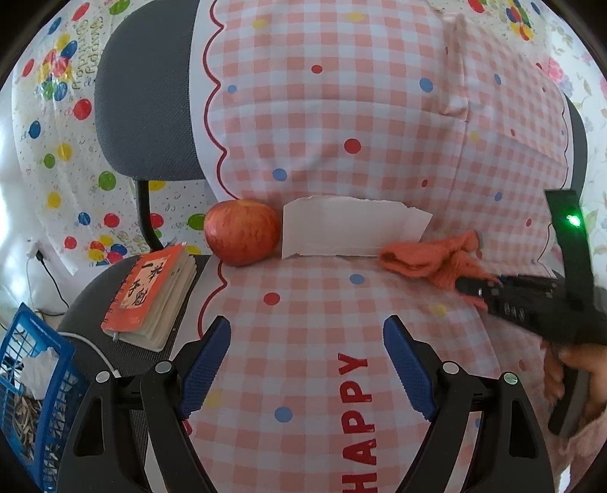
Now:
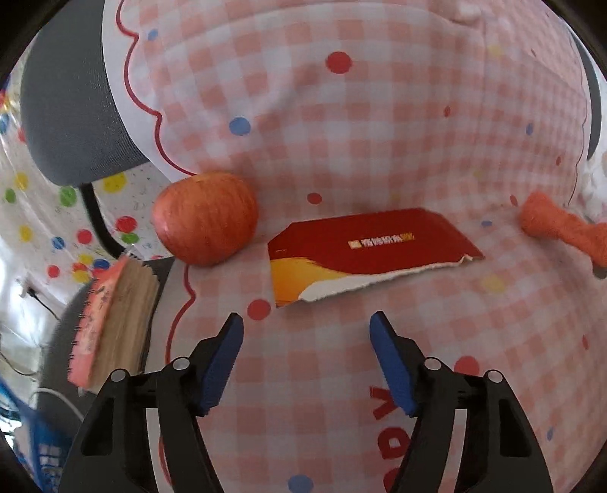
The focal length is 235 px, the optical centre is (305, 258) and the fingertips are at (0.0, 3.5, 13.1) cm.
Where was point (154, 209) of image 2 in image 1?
[209, 217]
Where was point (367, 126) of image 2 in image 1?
[364, 190]
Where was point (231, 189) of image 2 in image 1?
[266, 216]
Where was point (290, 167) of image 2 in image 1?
[307, 208]
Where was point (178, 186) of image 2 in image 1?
[230, 206]
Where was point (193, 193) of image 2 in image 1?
[241, 213]
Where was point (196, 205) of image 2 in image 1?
[242, 222]
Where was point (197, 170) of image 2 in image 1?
[241, 196]
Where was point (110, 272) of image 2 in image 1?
[159, 254]
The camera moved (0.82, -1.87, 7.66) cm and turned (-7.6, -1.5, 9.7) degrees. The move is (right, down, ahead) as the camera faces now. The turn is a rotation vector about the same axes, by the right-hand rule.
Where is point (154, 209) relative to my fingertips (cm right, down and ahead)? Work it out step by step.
In image 1: (209, 217)
Lens distortion: too large to triangulate
Depth ≈ 14.1 cm
Right of the camera ≈ -10.9 cm
Down from the camera ≈ -3.5 cm
Offset = (right, down, depth) − fingertips = (-10.9, -3.5, 14.1) − (0.0, 3.5, 13.1) = (-10.9, -7.0, 1.0) cm
Between the fingers? no
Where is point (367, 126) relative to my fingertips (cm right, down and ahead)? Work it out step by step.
In image 1: (364, 190)
Lens distortion: too large to triangulate
Depth ≈ 13.6 cm
Right of the camera ≈ 4.1 cm
Down from the camera ≈ -8.8 cm
Offset = (right, down, depth) − fingertips = (4.1, -8.8, 13.6) − (0.0, 3.5, 13.1) = (4.1, -12.3, 0.5) cm
Between the fingers? no
